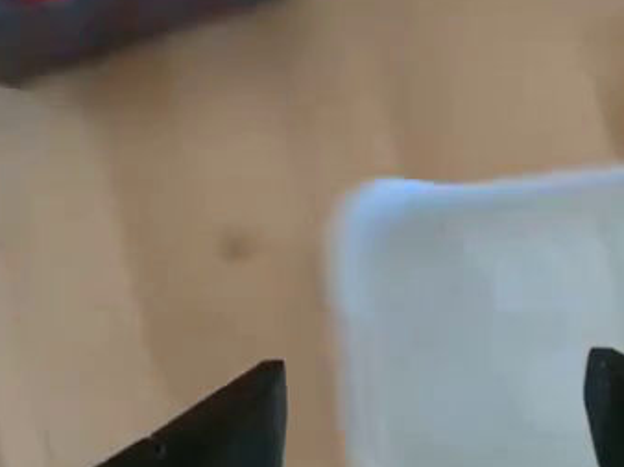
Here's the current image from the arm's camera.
the 3d offset from hand to the white bin at pixel 523,401 in hand frame
1: left: 5.3 cm, down: 7.9 cm, forward: 12.9 cm
2: right: 5.3 cm, up: 7.9 cm, forward: 12.9 cm
3: left: 5.3 cm, up: 7.9 cm, forward: 12.9 cm
4: right: 5.3 cm, down: 7.9 cm, forward: 12.9 cm
Answer: 4
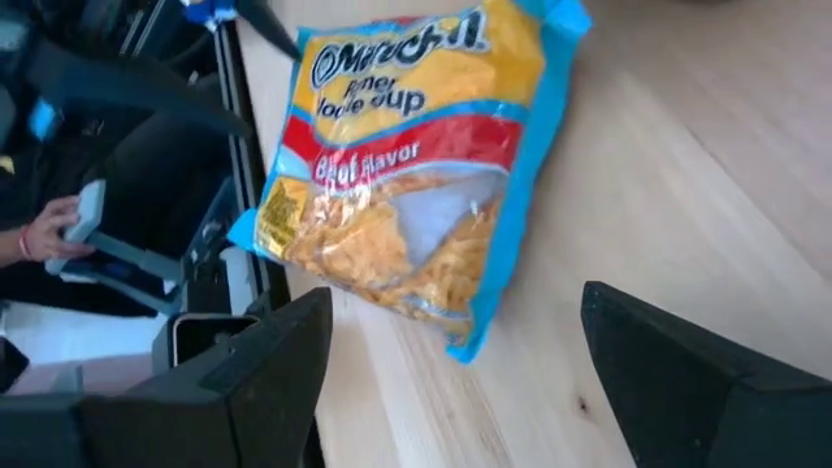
the 3d offset from hand to the packet in hand frame
1: left: 1.1 cm, down: 2.8 cm, forward: 3.8 cm
2: left: 1.1 cm, up: 2.8 cm, forward: 3.8 cm
Answer: 2
